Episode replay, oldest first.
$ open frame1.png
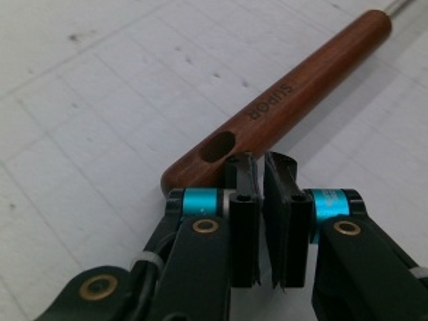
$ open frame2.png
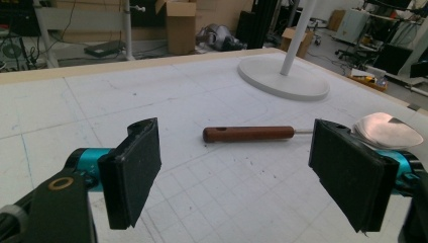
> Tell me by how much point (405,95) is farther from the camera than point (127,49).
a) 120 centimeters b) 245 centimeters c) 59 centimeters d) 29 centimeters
c
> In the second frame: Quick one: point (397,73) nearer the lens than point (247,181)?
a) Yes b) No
b
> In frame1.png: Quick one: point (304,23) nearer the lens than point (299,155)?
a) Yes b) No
b
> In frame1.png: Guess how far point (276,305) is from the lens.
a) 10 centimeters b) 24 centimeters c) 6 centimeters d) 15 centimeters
a
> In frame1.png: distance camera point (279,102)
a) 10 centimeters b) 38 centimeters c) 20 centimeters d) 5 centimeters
a
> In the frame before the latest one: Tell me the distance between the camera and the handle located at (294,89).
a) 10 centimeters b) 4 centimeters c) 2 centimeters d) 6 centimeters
a
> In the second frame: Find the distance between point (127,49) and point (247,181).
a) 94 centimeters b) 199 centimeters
b
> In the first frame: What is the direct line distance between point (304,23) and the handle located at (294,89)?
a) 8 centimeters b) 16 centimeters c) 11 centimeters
a
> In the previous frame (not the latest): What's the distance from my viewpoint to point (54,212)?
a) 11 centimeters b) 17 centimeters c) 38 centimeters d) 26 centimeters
a
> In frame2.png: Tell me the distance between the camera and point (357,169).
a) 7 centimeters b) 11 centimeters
a
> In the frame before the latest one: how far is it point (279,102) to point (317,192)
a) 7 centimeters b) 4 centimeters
b
